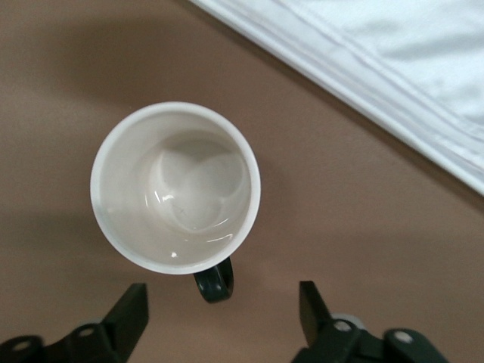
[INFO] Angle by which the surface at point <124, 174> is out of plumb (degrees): 3
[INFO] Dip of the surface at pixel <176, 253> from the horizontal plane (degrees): 90
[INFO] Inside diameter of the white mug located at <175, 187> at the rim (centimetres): 8.2
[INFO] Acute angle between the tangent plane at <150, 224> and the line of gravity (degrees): 7
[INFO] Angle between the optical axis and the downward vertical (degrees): 3
